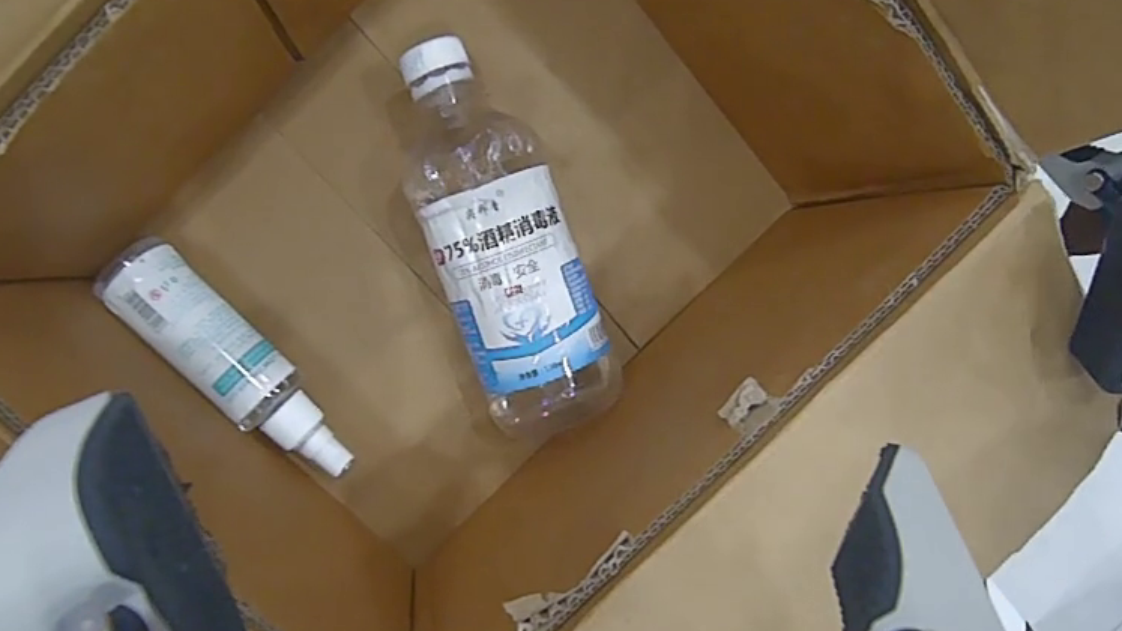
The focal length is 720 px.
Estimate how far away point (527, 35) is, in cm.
35.2
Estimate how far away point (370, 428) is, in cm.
37.8
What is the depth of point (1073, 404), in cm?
26.0
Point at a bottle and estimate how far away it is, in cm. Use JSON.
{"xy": [479, 187], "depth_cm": 30.6}
